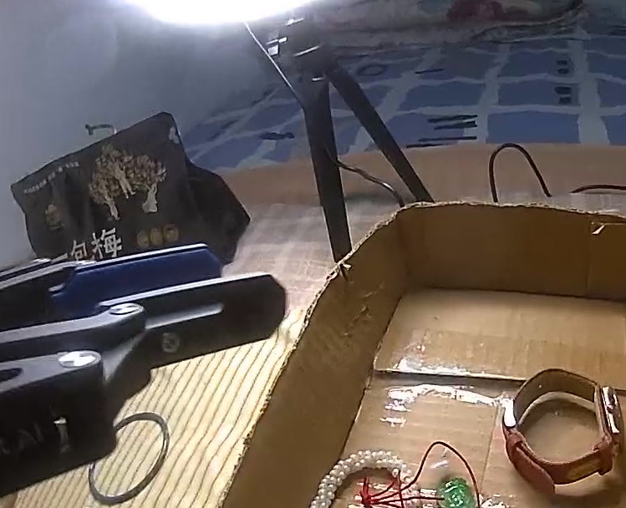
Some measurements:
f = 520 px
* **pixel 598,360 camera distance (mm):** 245
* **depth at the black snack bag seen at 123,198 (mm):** 469
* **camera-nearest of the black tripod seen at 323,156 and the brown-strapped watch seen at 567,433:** brown-strapped watch
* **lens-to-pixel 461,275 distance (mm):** 325
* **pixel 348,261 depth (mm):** 294
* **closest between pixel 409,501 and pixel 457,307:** pixel 409,501
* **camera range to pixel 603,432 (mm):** 189
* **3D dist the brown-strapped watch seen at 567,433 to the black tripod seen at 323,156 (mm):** 263
